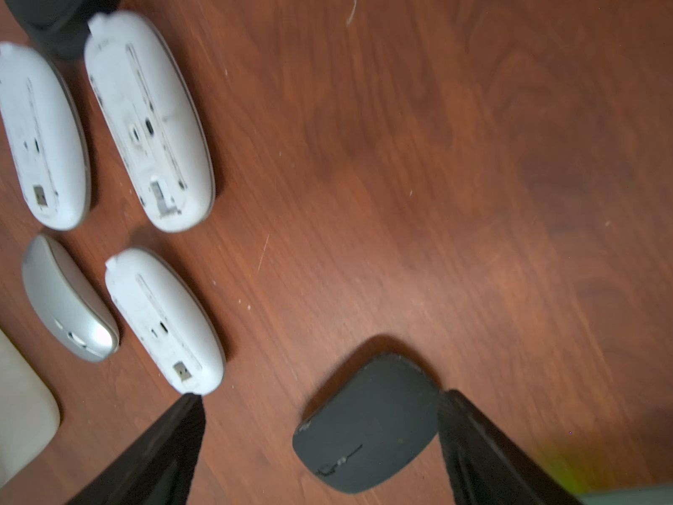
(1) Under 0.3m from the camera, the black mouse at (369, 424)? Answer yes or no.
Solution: Yes.
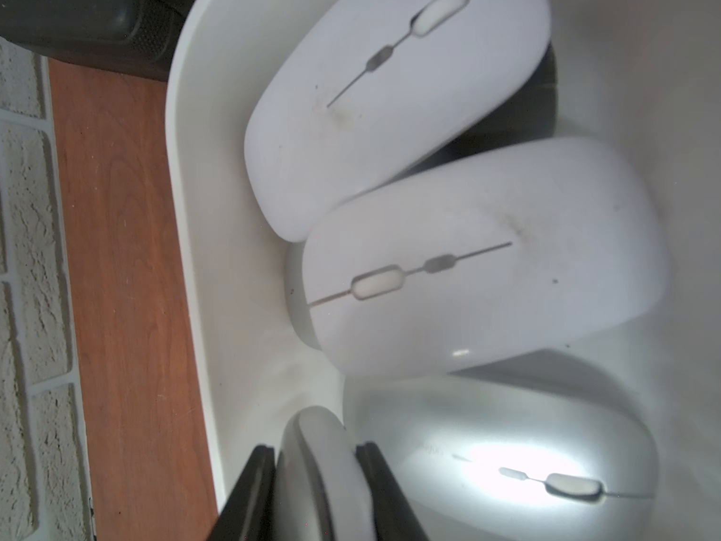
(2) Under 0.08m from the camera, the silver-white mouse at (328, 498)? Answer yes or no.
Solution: Yes.
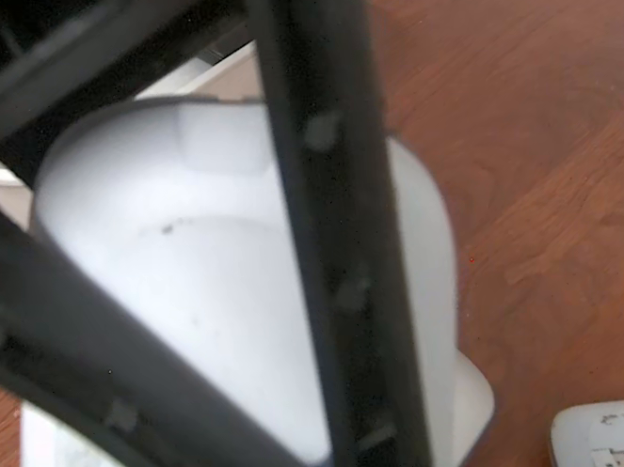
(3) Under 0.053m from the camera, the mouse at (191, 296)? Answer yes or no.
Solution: No.
